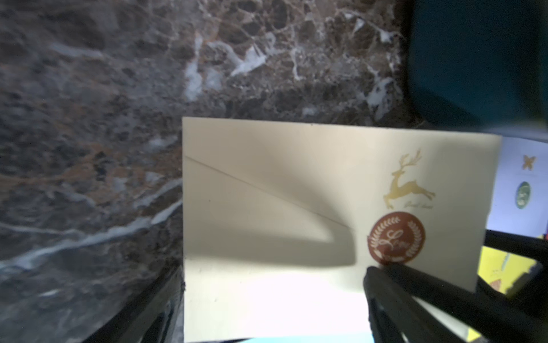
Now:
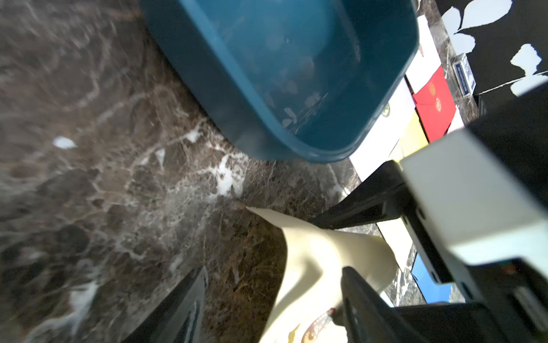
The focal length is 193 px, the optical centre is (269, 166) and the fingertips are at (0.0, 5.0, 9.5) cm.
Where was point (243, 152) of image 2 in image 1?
[403, 91]
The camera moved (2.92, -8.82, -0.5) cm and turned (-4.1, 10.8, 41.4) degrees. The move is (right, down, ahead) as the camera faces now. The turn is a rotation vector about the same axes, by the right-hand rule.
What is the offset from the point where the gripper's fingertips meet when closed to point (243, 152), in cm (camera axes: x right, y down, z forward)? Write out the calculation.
In image 1: (403, 91)
Lens distortion: small
Without the rotation = (403, 91) rotated by (4.1, -10.8, -41.4) degrees = (280, 25)
Shift in y = 25 − 152 = -127 px
Pixels from centre = 25 − 166 = -141 px
Depth = (focal length × move down − pixels from centre × move ahead) ÷ shift = (193 × (-8.82) − (-141) × (-0.5)) ÷ (-127) = (-1702.26 − 70.5) ÷ (-127) = -1772.76 ÷ (-127) = 14.0 cm
Right of the camera = (x − centre x) × depth ÷ focal length = (243 − 269) × 14.0 ÷ 193 = -1.9 cm
Down from the camera = (y − centre y) × depth ÷ focal length = (152 − 166) × 14.0 ÷ 193 = -1.0 cm
Offset = (right, down, depth) − fingertips = (-1.9, -1.0, 14.0) − (0.0, 5.0, 9.5) = (-1.9, -6.0, 4.5) cm
Is that point where the fingertips would close? no
